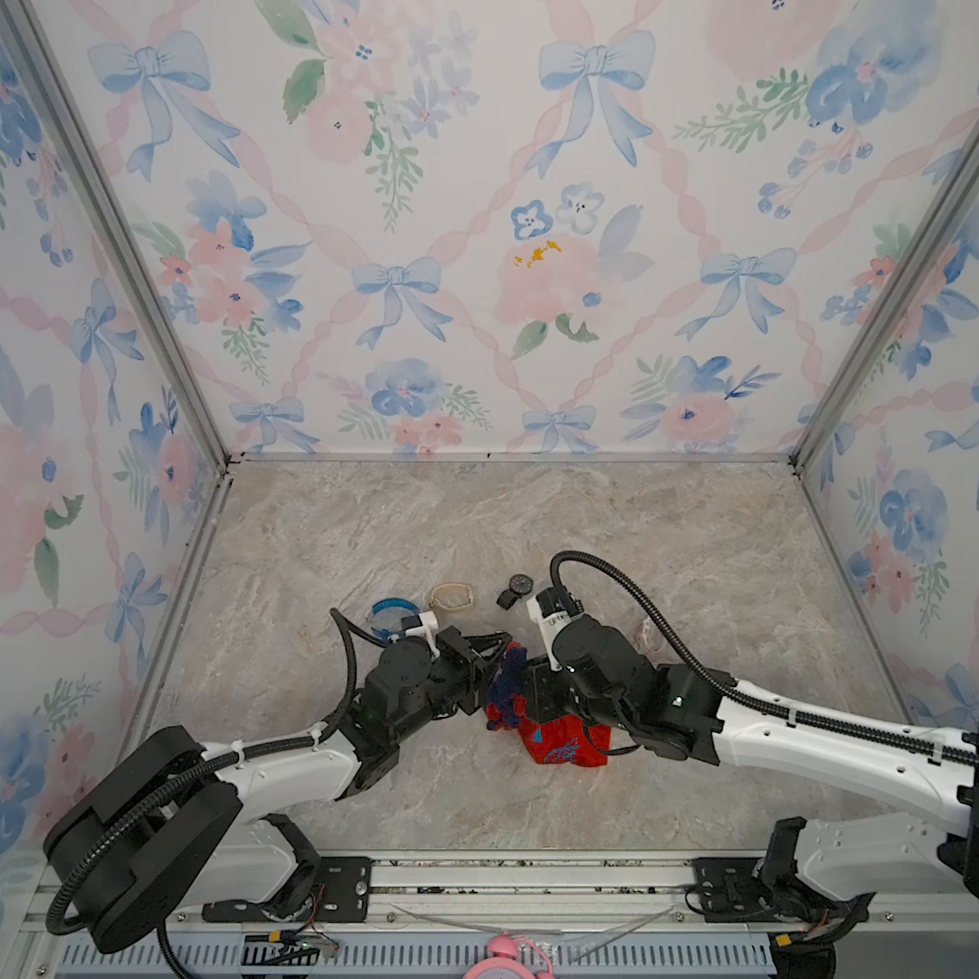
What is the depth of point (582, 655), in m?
0.579
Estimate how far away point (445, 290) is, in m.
1.001
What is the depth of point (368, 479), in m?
1.206
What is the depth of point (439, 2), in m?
0.723
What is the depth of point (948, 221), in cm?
86.9
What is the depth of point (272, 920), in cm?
73.2
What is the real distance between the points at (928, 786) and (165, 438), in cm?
114.4
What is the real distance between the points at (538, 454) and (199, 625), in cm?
71.7
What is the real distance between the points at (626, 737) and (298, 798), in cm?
50.5
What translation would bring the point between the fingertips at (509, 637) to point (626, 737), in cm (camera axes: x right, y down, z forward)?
17.3, 15.8, 6.5
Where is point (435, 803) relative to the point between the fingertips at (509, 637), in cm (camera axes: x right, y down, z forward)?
-10.0, 22.7, 1.1
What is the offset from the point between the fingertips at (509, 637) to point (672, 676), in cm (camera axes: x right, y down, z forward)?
14.6, -0.5, -22.7
